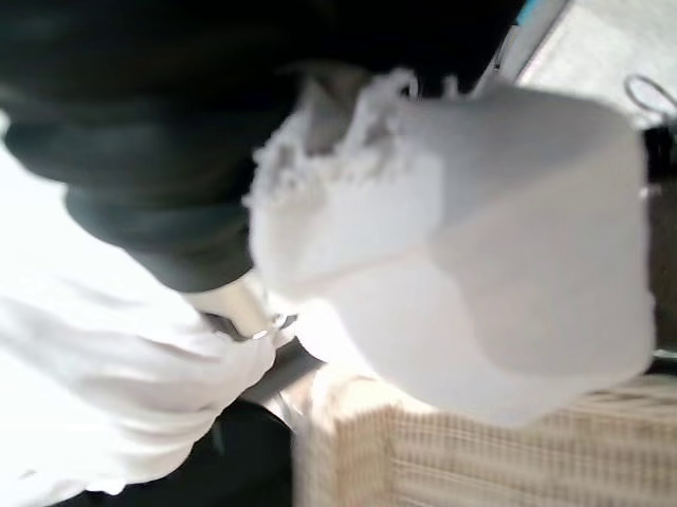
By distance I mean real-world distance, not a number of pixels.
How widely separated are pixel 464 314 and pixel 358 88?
5.2 cm

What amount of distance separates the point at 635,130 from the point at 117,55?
0.088 metres

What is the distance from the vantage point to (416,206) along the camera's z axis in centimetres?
6.3

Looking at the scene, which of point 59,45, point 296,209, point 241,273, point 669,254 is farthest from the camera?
point 669,254

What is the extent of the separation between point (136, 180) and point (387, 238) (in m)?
0.050

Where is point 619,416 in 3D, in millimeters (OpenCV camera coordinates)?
(148, 73, 165)

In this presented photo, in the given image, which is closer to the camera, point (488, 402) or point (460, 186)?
point (460, 186)

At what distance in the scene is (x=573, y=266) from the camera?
0.071 meters

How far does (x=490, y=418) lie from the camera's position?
8.9 cm

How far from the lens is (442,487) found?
0.225 metres

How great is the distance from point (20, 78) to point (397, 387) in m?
0.096

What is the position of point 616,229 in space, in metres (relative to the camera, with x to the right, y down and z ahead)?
(0.060, -0.008, 0.068)

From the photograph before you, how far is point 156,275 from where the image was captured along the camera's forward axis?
9.4 centimetres

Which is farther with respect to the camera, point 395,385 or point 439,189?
point 395,385

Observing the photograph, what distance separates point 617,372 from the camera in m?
0.083

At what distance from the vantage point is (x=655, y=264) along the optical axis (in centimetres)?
14.0

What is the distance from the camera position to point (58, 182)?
6.7 centimetres

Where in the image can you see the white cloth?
[508, 276]
